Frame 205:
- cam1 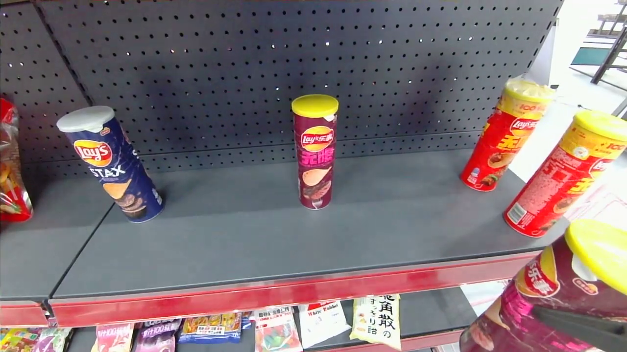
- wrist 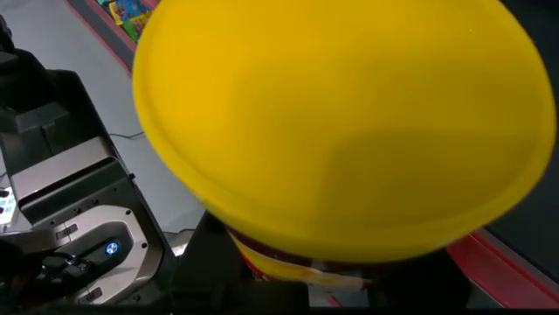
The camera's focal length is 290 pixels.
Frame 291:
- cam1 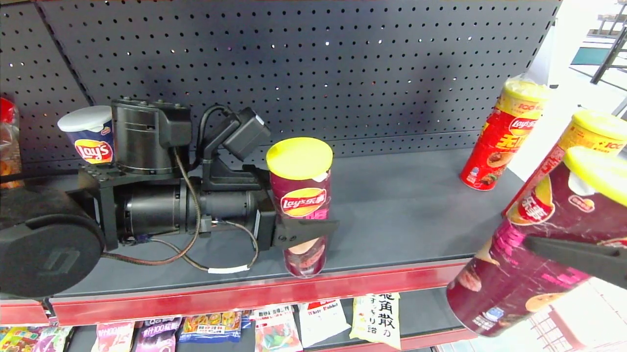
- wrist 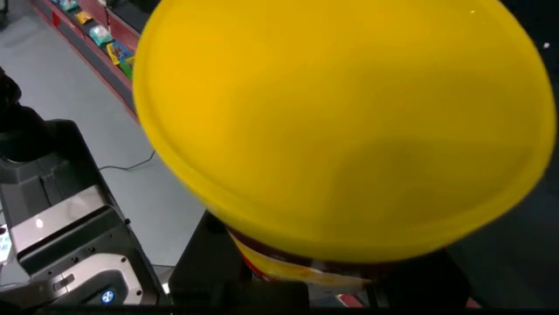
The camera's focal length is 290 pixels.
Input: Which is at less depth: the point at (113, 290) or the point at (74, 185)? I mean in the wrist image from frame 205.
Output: the point at (113, 290)
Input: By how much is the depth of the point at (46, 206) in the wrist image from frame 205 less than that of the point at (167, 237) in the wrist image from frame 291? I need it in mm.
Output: 807 mm
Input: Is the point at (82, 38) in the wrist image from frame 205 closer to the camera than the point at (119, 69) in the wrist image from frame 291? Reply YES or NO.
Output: NO
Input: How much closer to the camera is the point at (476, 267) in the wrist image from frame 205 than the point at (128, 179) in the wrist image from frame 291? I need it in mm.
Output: 1170 mm
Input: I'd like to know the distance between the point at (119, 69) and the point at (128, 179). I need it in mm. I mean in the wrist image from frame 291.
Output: 580 mm
